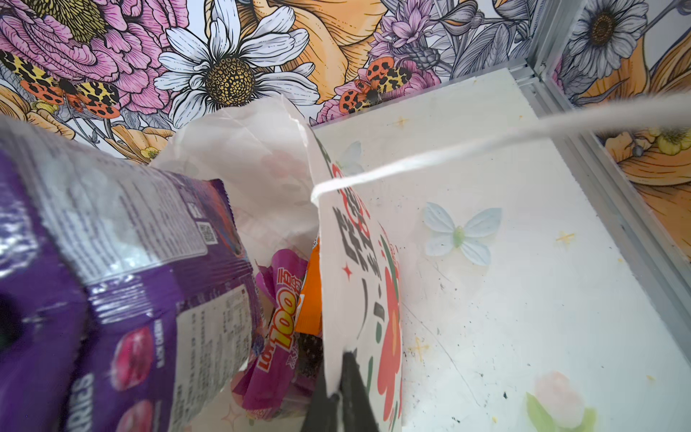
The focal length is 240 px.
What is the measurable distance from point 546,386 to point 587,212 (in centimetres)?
21.1

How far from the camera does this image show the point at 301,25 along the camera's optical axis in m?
0.392

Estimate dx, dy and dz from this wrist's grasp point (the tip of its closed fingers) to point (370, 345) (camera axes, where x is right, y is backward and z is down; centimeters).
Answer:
(1.7, -2.5, 0.3)

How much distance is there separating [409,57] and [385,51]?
4.9 centimetres

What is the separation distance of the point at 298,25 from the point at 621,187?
540mm

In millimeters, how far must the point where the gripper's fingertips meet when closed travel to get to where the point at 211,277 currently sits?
66

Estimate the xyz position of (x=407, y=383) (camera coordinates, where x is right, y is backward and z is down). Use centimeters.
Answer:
(8.5, -29.6, 17.6)

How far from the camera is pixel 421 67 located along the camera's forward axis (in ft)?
1.548

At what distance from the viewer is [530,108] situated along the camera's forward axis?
1.303 ft

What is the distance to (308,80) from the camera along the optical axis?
469mm

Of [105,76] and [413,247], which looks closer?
[413,247]

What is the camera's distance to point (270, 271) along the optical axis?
0.792 ft

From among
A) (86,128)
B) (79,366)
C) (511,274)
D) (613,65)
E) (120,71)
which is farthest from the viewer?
(86,128)

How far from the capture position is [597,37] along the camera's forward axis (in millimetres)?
364

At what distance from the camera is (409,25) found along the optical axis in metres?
0.407

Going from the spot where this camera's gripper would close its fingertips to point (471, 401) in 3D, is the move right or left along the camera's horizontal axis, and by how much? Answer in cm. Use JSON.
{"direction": "right", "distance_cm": 15.1}

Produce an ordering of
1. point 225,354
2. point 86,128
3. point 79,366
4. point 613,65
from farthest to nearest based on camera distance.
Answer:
point 86,128 > point 613,65 > point 225,354 > point 79,366

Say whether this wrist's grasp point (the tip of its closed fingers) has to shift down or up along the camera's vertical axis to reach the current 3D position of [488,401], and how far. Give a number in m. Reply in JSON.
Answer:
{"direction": "down", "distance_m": 0.129}

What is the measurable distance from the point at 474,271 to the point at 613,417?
172 millimetres

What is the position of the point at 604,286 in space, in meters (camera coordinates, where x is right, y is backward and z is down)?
(0.308, -0.280, 0.062)

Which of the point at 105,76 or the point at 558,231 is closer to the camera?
the point at 558,231

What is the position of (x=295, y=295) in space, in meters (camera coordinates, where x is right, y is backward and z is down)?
(-0.041, -0.228, 0.059)

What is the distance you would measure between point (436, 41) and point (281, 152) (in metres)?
0.417

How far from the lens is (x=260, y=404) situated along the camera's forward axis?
18.8 centimetres

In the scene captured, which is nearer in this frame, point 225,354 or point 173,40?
point 225,354

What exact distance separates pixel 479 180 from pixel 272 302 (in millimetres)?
344

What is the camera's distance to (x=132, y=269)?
8.3 centimetres
